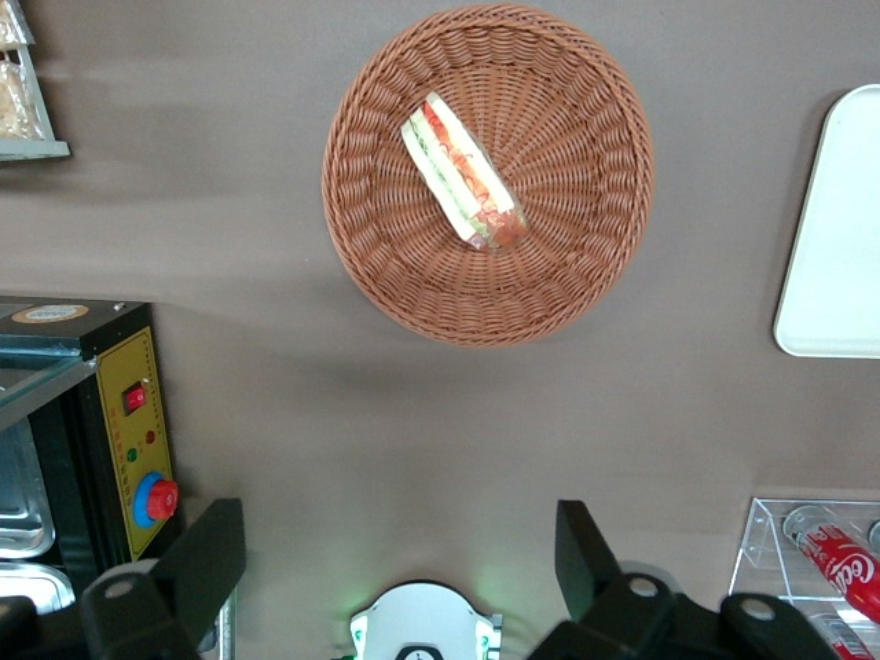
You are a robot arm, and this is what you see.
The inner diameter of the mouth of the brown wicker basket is 10.8 inches.
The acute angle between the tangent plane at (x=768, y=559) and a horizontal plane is 0°.
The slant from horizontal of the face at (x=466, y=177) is 43°.
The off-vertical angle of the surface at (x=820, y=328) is 89°.
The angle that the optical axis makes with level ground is 71°.
